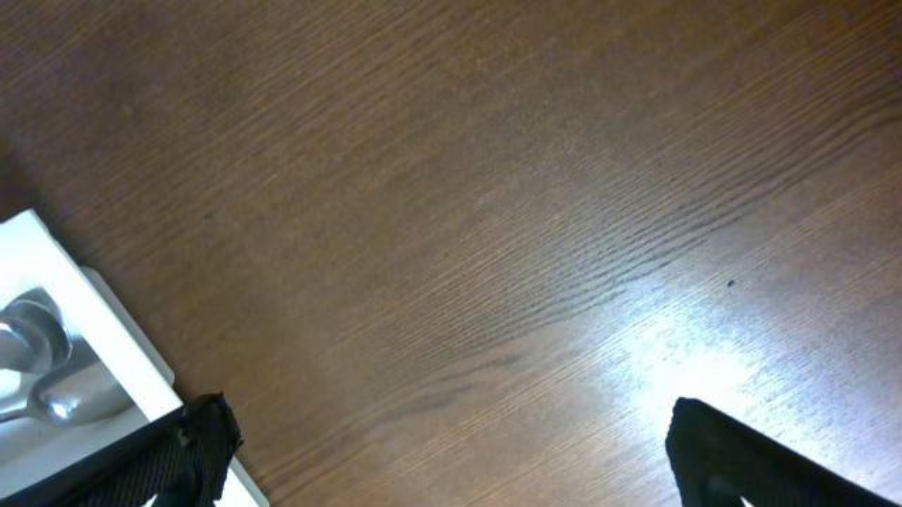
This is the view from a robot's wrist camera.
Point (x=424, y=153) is 0.0 cm above the table.
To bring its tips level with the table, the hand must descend 17.4 cm.
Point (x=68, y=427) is 1.7 cm above the table.
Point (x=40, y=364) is 1.6 cm above the table.
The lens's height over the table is 26.0 cm.
